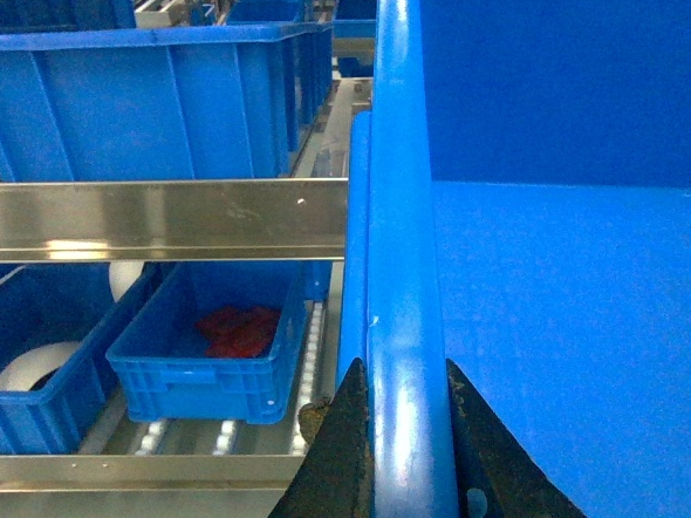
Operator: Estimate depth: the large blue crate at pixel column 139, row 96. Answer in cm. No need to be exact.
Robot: 50 centimeters
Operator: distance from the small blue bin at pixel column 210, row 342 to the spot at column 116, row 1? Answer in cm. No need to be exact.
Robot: 79 centimeters
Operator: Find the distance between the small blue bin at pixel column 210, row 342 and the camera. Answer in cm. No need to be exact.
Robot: 108 centimeters
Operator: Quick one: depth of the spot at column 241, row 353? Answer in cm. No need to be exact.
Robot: 103 centimeters
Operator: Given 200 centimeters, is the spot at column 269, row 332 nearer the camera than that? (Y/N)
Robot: Y
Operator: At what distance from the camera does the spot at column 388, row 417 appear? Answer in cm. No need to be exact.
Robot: 8 centimeters
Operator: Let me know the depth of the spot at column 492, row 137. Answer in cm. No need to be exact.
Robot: 29 centimeters
